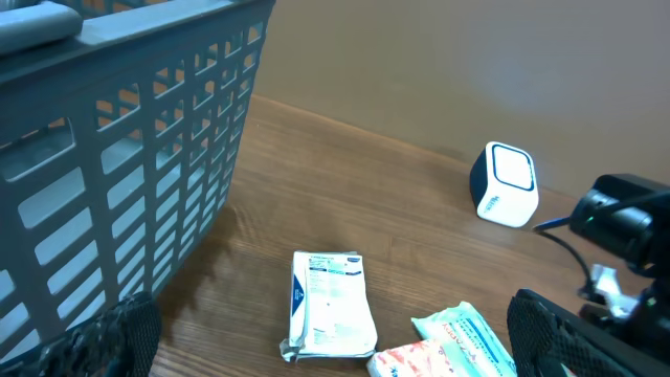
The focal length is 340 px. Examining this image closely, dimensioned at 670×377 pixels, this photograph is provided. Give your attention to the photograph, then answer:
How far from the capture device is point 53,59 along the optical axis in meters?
0.089

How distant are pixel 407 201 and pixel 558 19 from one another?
1.222ft

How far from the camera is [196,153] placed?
0.242m

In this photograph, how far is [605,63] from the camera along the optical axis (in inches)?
21.93

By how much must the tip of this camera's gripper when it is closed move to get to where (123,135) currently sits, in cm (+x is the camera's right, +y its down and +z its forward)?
(-9.4, -5.8, 5.5)

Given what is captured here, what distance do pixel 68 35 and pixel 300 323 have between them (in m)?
0.286

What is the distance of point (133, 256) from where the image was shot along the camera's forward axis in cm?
21.2

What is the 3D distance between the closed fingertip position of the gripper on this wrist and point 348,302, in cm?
26.7

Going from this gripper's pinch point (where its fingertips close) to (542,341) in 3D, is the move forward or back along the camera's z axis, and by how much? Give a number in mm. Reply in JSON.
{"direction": "back", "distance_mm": 19}

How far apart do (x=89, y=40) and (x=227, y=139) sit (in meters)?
0.200

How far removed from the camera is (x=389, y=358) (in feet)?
1.018

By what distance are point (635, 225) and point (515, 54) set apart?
1.301 ft

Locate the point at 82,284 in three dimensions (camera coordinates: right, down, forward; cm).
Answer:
(-12.7, 4.7, 16.7)

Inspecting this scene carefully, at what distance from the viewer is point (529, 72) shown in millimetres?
584

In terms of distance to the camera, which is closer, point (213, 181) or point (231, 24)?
point (231, 24)

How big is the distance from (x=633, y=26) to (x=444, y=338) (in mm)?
563

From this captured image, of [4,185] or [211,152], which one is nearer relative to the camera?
[4,185]

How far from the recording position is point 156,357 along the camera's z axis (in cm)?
28.4

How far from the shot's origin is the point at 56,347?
64mm

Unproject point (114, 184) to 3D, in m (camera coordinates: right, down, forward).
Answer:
(-0.107, -0.002, 0.162)

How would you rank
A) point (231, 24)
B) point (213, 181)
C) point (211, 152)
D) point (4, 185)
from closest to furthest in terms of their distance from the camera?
point (4, 185) → point (231, 24) → point (211, 152) → point (213, 181)

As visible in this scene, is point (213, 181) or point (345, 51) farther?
point (345, 51)

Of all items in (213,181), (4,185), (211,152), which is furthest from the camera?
(213,181)

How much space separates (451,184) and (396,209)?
15.8 centimetres

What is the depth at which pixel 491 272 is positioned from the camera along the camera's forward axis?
470 mm

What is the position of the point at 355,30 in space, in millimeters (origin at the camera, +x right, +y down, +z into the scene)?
(33, -275, 588)

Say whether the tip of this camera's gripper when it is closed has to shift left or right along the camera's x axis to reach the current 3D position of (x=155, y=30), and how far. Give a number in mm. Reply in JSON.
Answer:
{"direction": "left", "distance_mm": 65}
